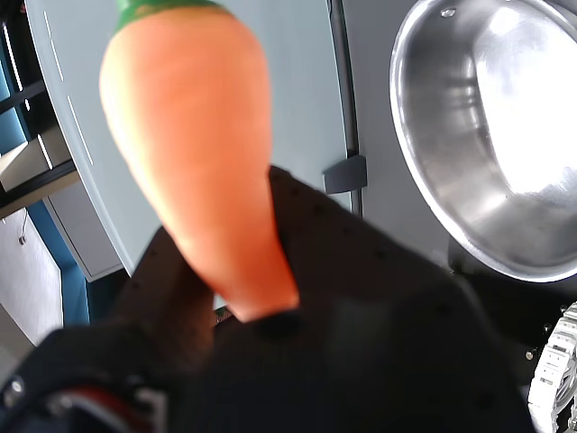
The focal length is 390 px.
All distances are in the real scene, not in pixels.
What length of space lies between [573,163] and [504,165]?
7.9 centimetres

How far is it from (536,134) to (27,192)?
3895mm

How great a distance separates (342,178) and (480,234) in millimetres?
307

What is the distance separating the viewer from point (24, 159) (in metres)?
3.38

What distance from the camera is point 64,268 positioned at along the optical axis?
4927 mm

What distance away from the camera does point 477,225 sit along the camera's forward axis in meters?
0.30

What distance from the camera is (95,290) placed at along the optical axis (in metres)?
4.85

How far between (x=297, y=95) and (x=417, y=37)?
0.26 meters

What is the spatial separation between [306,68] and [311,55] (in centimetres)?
1.9

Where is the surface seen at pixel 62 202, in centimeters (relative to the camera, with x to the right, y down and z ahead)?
(-269.2, -20.7, 422.0)

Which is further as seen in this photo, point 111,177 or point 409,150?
point 111,177

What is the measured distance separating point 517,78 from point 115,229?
49.1 cm

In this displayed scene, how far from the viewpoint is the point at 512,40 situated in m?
0.25

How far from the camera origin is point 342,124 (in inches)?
21.83

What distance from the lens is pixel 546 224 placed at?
26.7 cm

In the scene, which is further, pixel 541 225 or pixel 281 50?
pixel 281 50

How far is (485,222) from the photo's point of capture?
0.30 metres

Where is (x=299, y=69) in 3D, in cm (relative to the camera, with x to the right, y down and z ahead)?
(2.7, -19.7, 48.5)

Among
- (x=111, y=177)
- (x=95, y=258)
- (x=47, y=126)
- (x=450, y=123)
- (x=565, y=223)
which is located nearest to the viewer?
(x=565, y=223)

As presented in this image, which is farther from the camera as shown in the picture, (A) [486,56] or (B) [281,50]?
(B) [281,50]

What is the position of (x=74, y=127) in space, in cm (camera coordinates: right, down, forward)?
(-23.3, -10.4, 38.3)

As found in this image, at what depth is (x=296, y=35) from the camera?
456mm

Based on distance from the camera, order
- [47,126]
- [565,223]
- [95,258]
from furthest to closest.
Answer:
[95,258], [47,126], [565,223]
